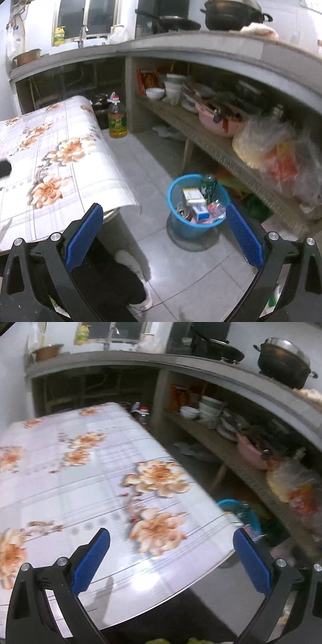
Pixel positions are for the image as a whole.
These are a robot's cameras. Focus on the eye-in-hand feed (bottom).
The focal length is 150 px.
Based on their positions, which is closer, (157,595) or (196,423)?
(157,595)

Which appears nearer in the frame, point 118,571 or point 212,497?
point 118,571

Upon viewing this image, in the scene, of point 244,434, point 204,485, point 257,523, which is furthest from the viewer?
point 204,485

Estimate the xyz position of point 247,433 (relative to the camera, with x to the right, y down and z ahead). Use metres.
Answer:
(0.452, -0.270, 0.688)

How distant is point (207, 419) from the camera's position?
86.7 cm

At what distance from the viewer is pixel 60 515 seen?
21.4 cm

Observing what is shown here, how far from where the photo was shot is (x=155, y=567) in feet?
0.612

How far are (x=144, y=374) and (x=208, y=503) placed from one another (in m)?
1.479

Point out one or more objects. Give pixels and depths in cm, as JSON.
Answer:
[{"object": "floral table", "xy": [71, 483], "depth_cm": 26.7}]

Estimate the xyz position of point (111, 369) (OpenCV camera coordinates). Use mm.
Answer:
(-441, -993, 1009)

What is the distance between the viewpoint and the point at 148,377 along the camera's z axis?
127.1 centimetres

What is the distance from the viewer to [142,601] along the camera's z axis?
14.9 centimetres

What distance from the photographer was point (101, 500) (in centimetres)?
25.3

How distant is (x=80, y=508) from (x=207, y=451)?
117.1 cm

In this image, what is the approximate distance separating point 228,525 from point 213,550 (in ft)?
0.205

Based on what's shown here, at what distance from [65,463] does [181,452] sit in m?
1.041

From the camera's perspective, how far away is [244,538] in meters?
0.088

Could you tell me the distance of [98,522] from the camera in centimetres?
22.2
